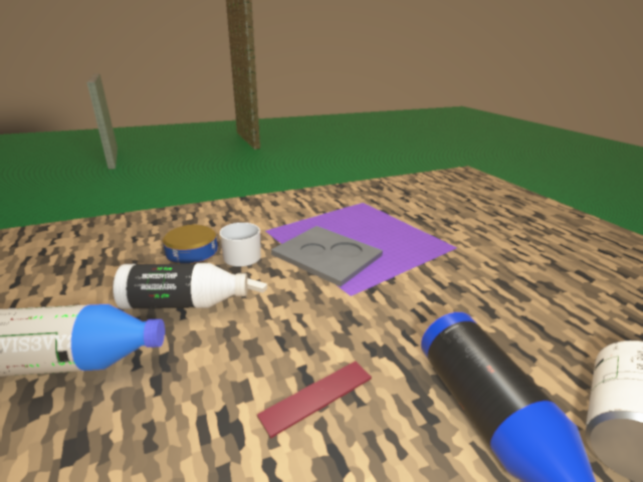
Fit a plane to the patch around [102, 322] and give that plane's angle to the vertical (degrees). 53 deg
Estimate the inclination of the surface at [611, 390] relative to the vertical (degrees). 40 deg
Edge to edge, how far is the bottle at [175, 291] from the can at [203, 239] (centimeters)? 6.7 cm
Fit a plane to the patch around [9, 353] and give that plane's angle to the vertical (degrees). 21 deg
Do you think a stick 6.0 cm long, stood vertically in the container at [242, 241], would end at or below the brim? no
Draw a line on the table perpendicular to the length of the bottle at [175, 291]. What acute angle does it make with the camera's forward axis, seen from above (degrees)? 3 deg
